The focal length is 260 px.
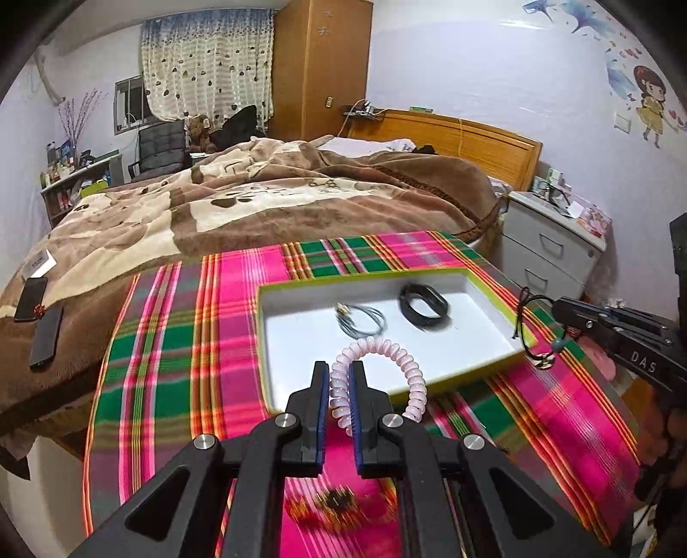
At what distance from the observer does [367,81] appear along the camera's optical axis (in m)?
1.59

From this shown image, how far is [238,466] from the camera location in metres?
0.06

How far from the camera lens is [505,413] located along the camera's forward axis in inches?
7.85

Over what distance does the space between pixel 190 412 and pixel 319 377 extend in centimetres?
15.4

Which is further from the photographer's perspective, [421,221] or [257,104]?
[257,104]

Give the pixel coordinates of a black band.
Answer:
[424,306]

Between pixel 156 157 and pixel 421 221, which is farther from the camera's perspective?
pixel 156 157

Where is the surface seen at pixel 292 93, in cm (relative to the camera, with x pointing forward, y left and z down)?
(158.9, 38.1, -163.2)

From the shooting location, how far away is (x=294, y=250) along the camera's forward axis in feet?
1.32

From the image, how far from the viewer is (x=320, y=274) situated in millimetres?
357

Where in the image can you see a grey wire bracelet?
[361, 320]

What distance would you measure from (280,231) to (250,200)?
0.720 ft

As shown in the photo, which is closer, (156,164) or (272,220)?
(272,220)

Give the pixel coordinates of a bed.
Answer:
(258, 202)

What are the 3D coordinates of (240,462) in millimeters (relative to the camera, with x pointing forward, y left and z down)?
(60, 28, 46)

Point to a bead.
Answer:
[558, 344]

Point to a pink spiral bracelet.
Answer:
(402,359)

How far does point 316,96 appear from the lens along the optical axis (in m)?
1.52

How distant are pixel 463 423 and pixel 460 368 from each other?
6.3 cm

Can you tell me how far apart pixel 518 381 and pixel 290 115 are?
89.05 inches

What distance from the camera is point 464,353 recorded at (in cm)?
25.7

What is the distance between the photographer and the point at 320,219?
0.67 m
